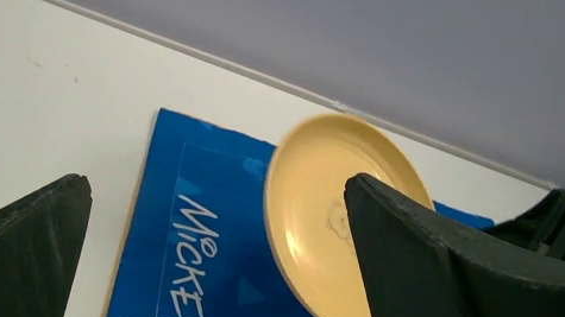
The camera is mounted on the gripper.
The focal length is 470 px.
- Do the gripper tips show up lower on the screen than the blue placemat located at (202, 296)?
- No.
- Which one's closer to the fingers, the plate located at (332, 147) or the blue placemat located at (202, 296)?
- It would be the plate.
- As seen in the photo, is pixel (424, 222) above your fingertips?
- No.
